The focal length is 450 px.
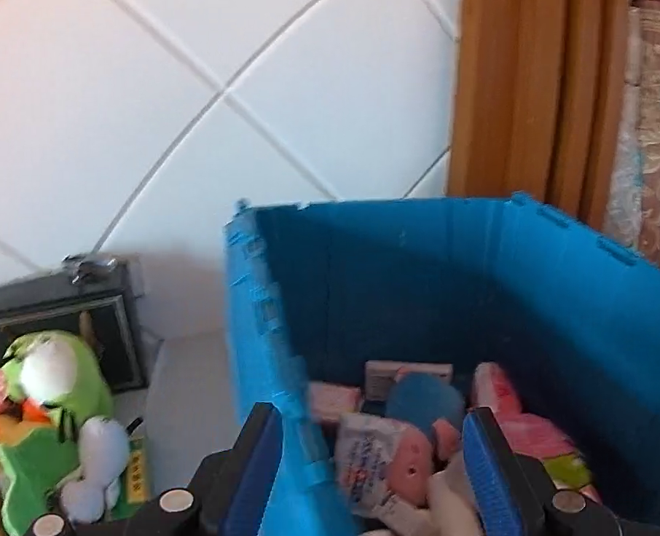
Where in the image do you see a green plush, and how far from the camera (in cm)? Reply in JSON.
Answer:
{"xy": [53, 384], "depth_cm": 40.0}

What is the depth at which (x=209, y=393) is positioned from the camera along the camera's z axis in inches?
24.74

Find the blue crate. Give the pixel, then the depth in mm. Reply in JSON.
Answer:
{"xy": [603, 318], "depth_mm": 416}

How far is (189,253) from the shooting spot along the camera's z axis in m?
0.731

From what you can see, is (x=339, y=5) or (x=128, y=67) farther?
(x=339, y=5)

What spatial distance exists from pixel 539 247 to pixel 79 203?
0.667 m

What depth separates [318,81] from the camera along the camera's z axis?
0.717 metres

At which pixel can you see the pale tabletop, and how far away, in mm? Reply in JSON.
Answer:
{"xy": [188, 376], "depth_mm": 663}

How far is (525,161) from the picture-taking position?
802mm

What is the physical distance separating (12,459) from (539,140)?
948mm

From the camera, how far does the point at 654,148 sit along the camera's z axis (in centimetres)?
94.1

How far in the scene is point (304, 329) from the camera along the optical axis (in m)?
0.577

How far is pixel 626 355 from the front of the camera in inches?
14.98

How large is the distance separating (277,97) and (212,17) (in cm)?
17.5

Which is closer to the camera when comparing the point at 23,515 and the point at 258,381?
the point at 258,381

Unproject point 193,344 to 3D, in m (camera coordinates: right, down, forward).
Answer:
(-0.237, 0.129, 0.743)

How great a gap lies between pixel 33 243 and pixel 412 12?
0.764m

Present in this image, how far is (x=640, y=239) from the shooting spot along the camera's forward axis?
101.6 centimetres

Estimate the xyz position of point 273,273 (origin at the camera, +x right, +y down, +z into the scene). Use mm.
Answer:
(-69, 6, 544)

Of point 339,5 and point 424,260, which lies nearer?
point 424,260
